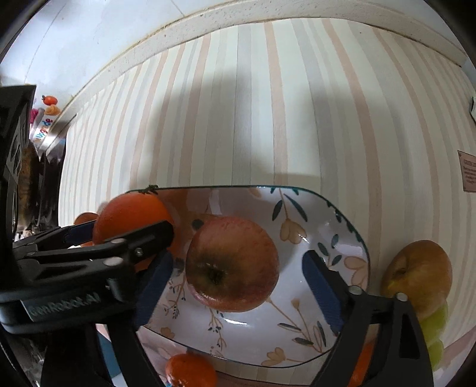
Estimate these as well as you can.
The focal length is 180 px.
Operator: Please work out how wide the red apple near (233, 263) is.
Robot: approximately 5.2 cm
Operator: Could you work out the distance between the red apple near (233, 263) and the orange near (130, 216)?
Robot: approximately 8.1 cm
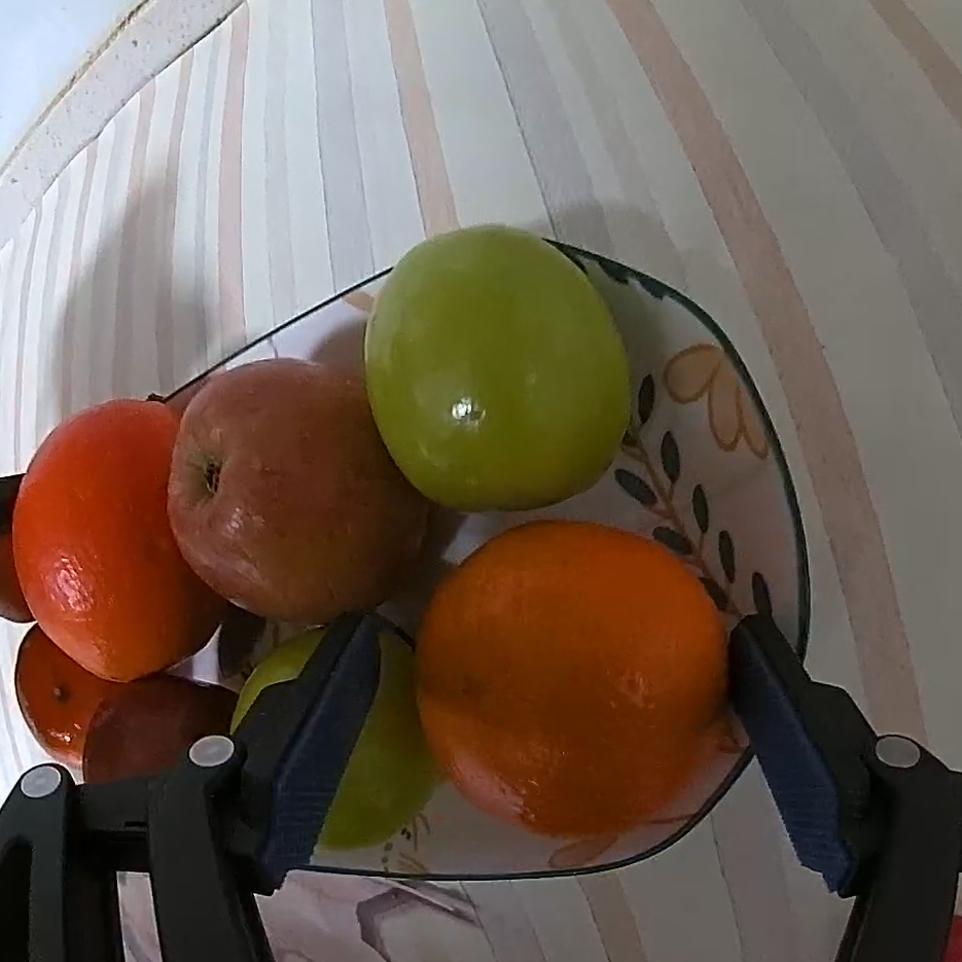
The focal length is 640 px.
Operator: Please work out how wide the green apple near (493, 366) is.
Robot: approximately 5.1 cm
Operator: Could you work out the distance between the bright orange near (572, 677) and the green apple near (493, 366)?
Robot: approximately 5.4 cm
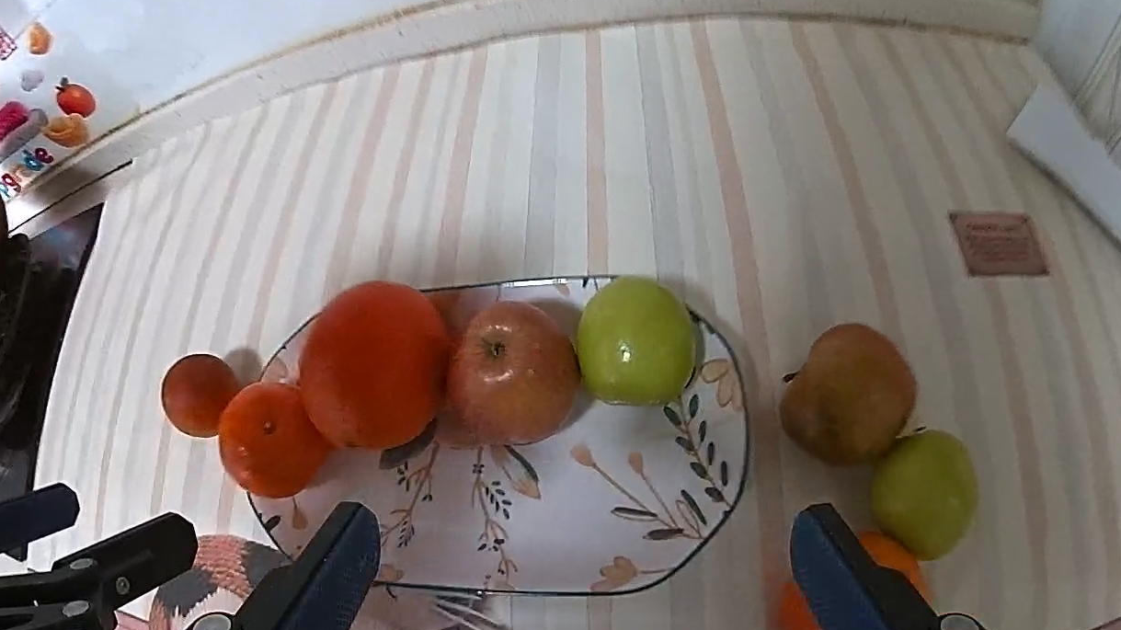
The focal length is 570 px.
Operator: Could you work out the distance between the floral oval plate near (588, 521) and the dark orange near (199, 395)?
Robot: approximately 24.3 cm
